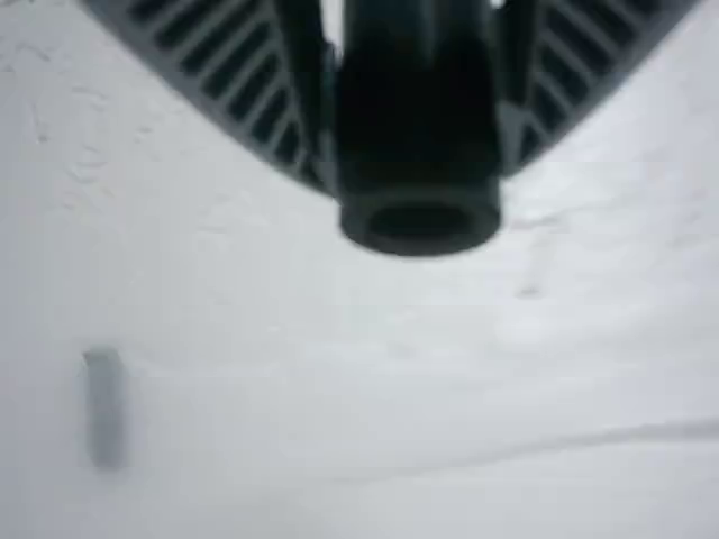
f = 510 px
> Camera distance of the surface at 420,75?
0.083 meters
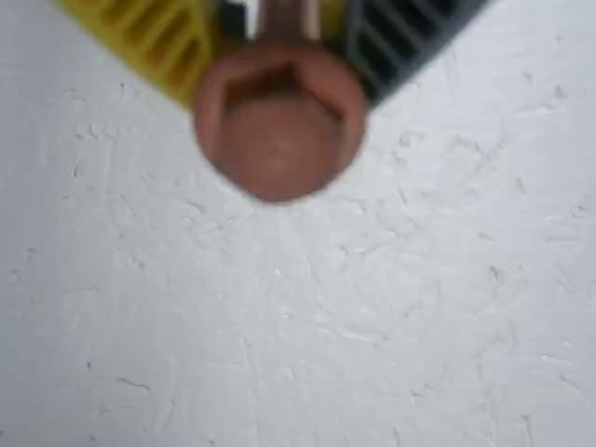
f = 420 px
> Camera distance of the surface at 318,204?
0.305 meters
